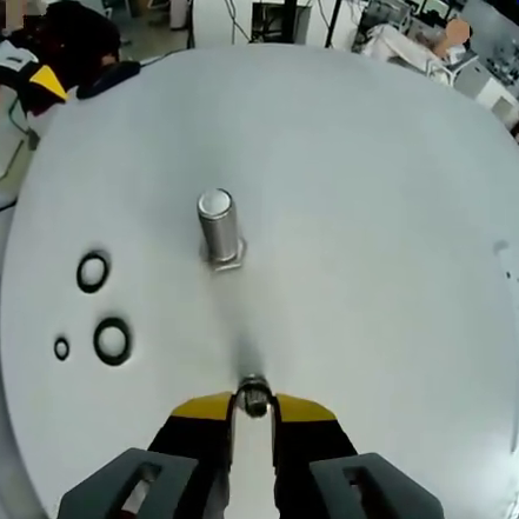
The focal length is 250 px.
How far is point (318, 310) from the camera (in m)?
0.170
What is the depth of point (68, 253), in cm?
17.9
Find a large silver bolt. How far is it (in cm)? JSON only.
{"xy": [225, 247], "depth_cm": 14.8}
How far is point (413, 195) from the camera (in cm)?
20.1
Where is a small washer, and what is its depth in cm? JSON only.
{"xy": [112, 323], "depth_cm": 16.5}
